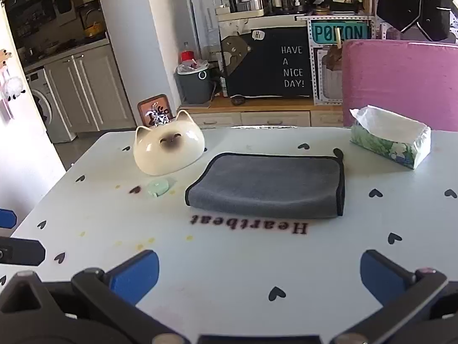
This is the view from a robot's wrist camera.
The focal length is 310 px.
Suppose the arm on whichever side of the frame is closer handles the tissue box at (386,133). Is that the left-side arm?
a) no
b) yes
a)

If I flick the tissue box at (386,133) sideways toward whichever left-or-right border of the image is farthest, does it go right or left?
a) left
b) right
a)

